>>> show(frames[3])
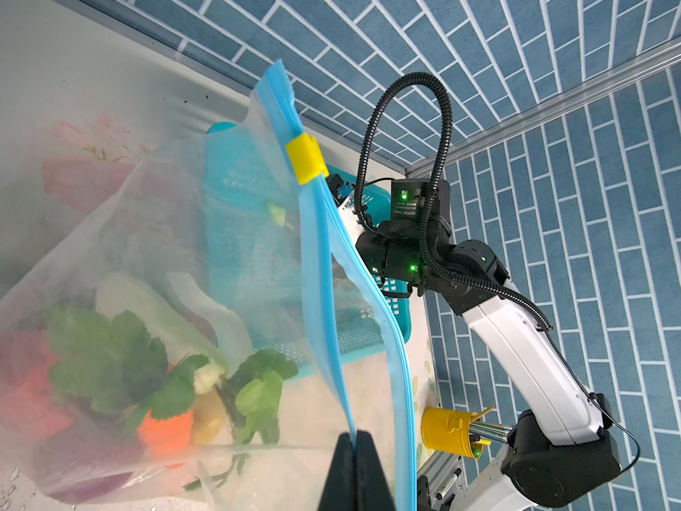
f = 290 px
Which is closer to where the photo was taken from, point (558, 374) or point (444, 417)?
point (558, 374)
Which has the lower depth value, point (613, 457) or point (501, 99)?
point (613, 457)
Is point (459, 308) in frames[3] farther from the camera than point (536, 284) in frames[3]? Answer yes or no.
no
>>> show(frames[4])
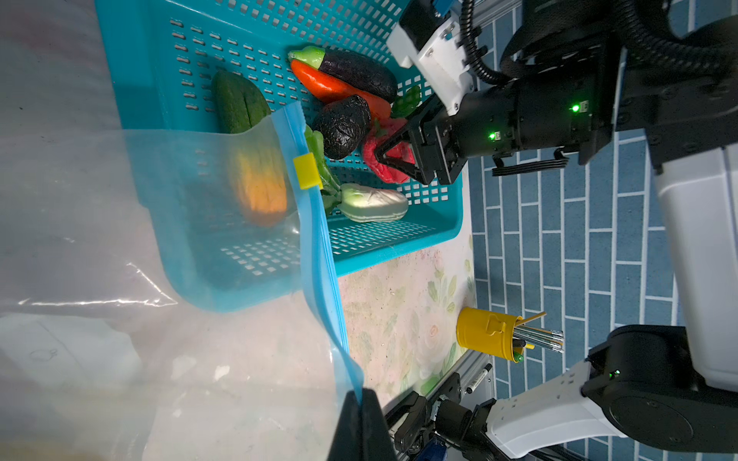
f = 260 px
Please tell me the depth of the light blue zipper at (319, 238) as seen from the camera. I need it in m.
0.113 m
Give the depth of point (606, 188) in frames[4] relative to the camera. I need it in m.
0.518 m
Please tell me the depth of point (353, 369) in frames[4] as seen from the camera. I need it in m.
0.105 m
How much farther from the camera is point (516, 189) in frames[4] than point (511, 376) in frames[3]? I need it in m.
0.316 m
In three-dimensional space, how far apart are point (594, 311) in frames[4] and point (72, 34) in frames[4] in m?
0.862 m
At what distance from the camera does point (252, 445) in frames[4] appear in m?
0.280 m
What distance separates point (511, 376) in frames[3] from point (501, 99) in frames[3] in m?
0.569 m
